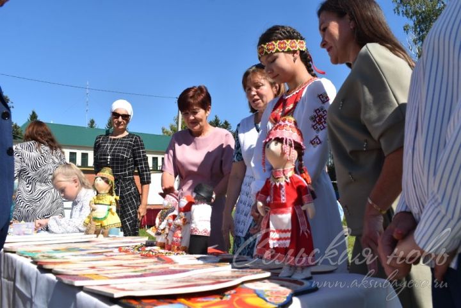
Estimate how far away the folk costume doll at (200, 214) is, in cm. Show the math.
Endpoints: (203, 183), (198, 254)
True size ≈ 36.6 cm
Size in the image = √((203 - 198)² + (254 - 183)²) = 71 px
Focal length ≈ 430 px
Distance from the camera = focal length × true size / size in the image = 430 × 36.6 / 71 = 221.7 cm
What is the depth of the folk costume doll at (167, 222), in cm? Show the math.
Endpoints: (172, 192), (161, 247)
True size ≈ 31.5 cm
Size in the image = √((172 - 161)² + (247 - 192)²) = 56 px
Distance from the camera = focal length × true size / size in the image = 430 × 31.5 / 56 = 241.9 cm
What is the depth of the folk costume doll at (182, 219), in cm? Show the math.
Endpoints: (184, 196), (177, 251)
True size ≈ 29.2 cm
Size in the image = √((184 - 177)² + (251 - 196)²) = 55 px
Distance from the camera = focal length × true size / size in the image = 430 × 29.2 / 55 = 228.3 cm
